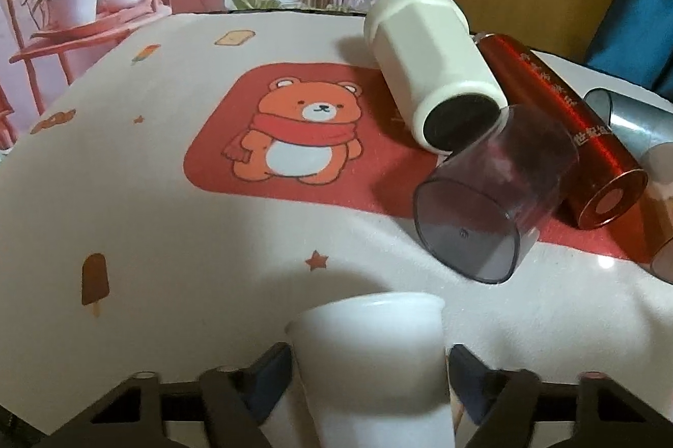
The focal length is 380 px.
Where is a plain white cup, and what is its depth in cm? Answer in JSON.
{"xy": [375, 374], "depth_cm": 12.0}
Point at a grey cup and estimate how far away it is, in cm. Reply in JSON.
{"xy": [635, 120], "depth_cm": 22.8}
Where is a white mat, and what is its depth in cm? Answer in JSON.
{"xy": [171, 221], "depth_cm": 21.4}
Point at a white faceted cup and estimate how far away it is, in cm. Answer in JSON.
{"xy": [431, 64], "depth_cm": 21.7}
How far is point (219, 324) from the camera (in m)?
0.18
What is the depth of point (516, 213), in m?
0.16
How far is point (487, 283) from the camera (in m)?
0.20
